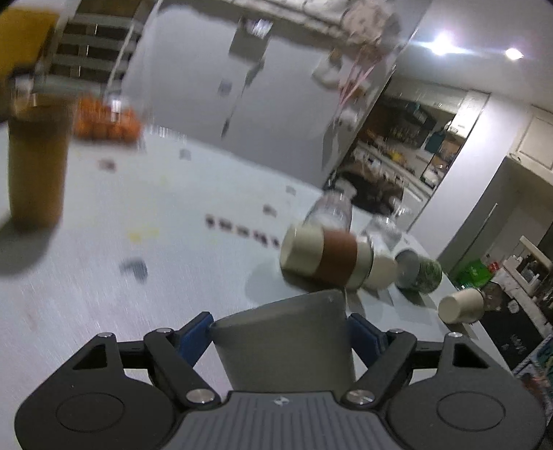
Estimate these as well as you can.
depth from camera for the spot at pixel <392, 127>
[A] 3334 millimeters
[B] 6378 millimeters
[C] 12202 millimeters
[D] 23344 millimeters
A
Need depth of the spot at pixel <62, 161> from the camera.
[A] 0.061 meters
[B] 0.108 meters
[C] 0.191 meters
C
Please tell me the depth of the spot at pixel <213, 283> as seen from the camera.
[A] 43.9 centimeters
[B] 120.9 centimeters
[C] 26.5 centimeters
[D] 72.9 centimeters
C
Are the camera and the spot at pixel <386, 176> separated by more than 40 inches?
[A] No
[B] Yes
B
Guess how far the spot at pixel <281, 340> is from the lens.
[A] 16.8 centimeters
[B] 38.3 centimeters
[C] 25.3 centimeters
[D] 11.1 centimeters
D
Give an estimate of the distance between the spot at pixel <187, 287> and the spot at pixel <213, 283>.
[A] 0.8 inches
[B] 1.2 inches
B
